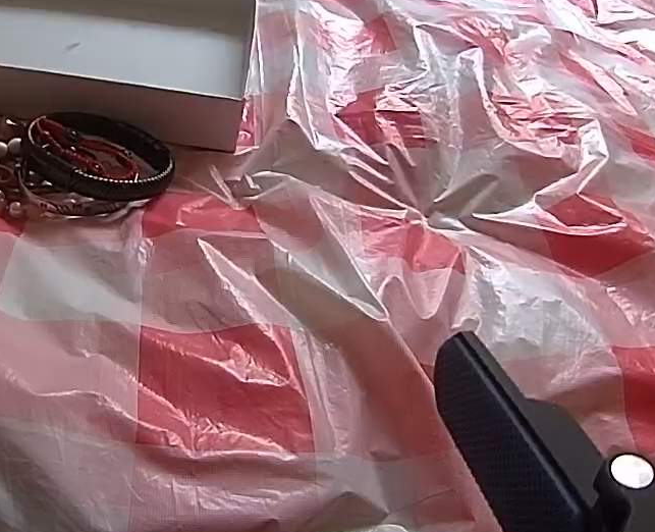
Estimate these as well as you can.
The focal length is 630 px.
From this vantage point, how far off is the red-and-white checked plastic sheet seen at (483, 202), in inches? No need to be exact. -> 14 inches
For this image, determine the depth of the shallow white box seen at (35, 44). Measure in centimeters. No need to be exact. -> 38 centimeters
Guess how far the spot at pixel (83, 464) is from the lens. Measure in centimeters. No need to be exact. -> 17 centimeters
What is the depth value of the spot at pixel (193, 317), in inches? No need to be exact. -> 9 inches
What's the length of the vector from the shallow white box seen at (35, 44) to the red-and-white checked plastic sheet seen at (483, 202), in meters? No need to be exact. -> 0.31 meters
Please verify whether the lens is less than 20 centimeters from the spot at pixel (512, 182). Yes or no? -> No
